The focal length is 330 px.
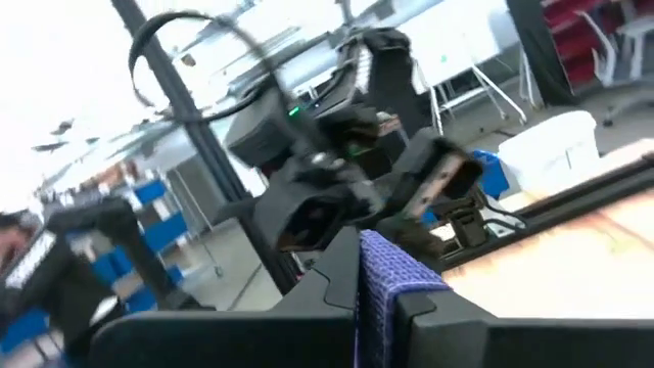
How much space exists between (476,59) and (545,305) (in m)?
4.421

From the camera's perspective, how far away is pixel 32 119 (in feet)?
10.638

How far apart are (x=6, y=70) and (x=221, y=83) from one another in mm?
1912

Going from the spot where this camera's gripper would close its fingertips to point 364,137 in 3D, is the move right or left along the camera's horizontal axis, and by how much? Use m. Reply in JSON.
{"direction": "right", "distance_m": 0.025}

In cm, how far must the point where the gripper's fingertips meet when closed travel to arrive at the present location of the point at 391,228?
10.0

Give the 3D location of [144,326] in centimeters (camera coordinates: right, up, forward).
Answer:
(-1.9, -1.5, 3.4)

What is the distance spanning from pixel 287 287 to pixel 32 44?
3883 mm

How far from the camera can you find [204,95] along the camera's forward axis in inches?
154.24

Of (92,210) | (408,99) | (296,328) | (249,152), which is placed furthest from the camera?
(92,210)

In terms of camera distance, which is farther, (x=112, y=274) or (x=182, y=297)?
(x=112, y=274)

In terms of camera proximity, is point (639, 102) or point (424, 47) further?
point (424, 47)

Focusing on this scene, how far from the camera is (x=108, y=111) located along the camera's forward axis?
11.741ft

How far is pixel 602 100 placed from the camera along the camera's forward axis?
3.122 meters

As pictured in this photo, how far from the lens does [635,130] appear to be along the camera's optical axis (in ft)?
8.200

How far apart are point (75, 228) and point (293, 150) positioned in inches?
21.59

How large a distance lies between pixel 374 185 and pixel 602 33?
12.123ft

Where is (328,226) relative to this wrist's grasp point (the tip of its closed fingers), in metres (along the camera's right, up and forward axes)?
(-0.010, -0.010, 0.118)

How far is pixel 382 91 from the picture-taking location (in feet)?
1.757

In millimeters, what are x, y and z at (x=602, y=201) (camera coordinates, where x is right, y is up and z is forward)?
(450, -27, 538)

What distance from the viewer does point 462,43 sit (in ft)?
13.528

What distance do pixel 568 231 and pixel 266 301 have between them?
2731mm

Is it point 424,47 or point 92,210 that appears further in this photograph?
point 424,47

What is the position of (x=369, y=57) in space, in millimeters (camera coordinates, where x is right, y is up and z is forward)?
(56, 176, 455)

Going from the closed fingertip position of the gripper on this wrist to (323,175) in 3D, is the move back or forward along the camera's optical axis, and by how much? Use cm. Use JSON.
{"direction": "forward", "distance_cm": 10.7}

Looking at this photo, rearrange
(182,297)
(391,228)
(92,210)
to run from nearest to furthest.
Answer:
(391,228), (92,210), (182,297)

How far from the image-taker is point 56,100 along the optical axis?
3.283 m

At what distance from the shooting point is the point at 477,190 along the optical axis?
0.593 metres
